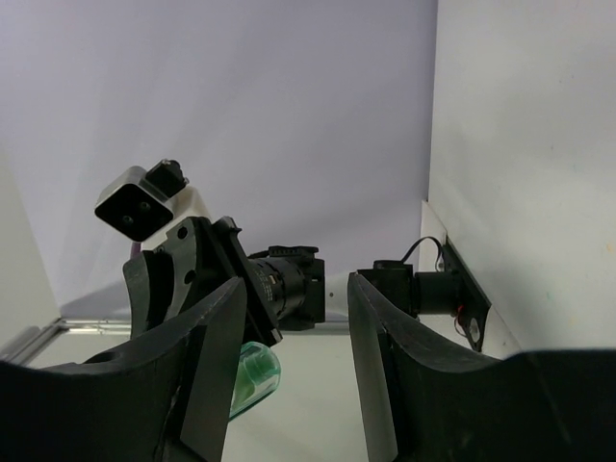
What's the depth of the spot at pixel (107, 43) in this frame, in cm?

71.4 cm

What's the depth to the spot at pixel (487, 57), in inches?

16.5 in

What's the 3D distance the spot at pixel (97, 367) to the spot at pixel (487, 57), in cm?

47.9 cm

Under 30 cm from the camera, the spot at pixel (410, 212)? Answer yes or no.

no

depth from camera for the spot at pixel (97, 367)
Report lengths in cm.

6.3 cm

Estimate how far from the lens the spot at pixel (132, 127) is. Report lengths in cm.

77.3 cm

